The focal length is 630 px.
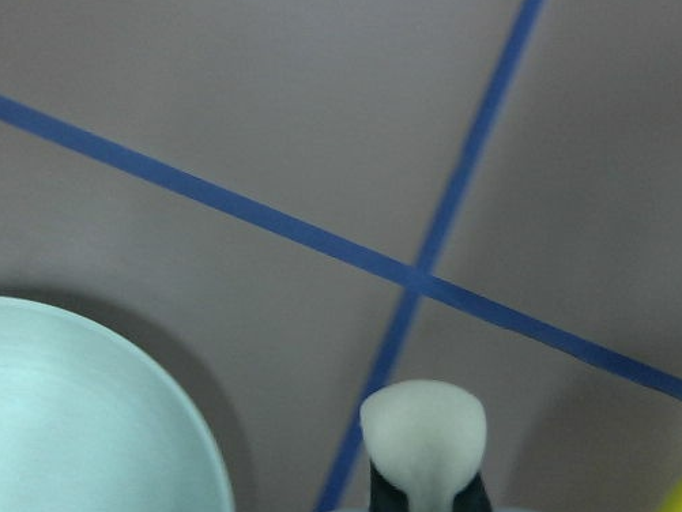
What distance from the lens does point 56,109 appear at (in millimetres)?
276

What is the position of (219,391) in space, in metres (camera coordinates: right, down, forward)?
(-0.052, 0.059, 0.277)

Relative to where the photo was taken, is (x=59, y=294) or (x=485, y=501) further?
(x=59, y=294)

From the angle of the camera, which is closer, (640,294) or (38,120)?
(38,120)

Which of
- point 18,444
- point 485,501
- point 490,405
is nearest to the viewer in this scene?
point 485,501

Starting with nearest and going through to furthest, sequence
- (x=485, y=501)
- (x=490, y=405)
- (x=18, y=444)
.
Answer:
(x=485, y=501) → (x=18, y=444) → (x=490, y=405)

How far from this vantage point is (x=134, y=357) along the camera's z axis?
0.824 feet

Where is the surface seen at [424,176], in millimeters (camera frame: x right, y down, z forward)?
(39, -37, 292)

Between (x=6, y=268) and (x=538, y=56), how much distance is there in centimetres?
25.8

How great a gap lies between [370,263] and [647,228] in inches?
5.46

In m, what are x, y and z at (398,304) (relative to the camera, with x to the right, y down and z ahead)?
(0.026, 0.022, 0.288)

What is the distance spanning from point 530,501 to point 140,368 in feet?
0.61

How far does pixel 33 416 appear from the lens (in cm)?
26.6

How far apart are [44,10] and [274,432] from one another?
0.684 ft

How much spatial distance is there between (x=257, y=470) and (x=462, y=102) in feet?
0.63

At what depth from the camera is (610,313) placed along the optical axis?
0.979 ft

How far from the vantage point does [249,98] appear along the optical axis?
0.28 meters

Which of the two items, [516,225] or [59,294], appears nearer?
[59,294]

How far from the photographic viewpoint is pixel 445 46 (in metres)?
0.29

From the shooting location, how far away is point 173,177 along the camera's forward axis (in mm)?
279

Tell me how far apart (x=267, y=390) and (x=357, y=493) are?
0.201ft

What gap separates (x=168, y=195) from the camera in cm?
27.9

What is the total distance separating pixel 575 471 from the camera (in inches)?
11.53
